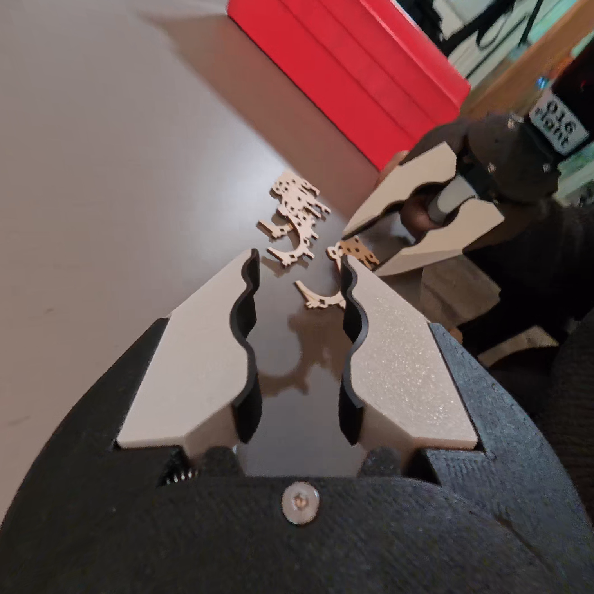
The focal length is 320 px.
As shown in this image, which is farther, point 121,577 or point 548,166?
point 548,166

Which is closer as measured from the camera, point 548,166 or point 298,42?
point 548,166

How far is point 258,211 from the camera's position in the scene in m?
0.23

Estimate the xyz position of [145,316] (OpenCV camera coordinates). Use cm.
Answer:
(-7.1, 0.9, 15.1)

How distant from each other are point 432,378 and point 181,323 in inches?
2.75

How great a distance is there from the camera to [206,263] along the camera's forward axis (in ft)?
0.60

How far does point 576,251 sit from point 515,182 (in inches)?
6.87

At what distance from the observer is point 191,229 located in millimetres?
189

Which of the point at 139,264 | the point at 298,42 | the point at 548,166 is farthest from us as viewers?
the point at 298,42

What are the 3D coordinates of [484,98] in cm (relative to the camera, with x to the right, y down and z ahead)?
(138.1, -146.7, 223.2)

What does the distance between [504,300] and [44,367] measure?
1.461 ft

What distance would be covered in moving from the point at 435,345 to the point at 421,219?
212 millimetres

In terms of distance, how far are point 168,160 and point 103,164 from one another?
39 millimetres

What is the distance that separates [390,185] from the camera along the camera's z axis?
210 mm

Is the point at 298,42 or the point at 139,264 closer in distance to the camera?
the point at 139,264

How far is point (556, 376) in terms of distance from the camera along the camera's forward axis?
0.25m

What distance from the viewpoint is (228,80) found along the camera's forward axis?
291 millimetres

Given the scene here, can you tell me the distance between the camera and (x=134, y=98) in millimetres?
214

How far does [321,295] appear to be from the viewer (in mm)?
223

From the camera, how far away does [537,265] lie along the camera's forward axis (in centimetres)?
32.5

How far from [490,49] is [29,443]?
3.32 m

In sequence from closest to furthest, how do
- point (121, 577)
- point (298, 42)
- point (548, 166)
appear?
point (121, 577), point (548, 166), point (298, 42)

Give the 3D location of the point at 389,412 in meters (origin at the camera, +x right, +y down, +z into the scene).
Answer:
(0.020, 0.025, 0.069)
